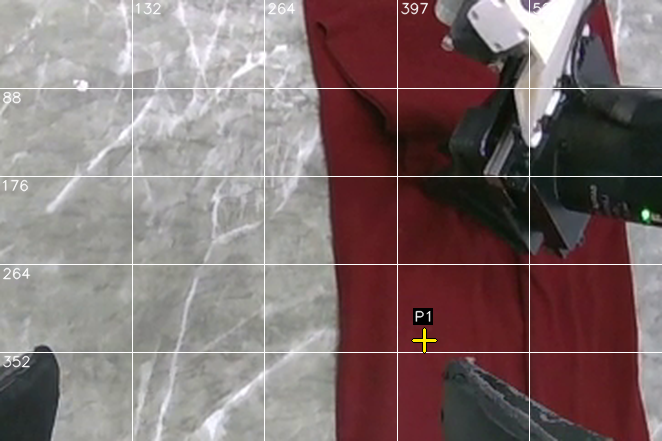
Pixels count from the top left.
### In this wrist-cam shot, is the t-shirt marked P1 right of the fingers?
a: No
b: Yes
b

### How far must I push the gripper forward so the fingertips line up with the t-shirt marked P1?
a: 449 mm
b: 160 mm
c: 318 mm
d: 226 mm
b

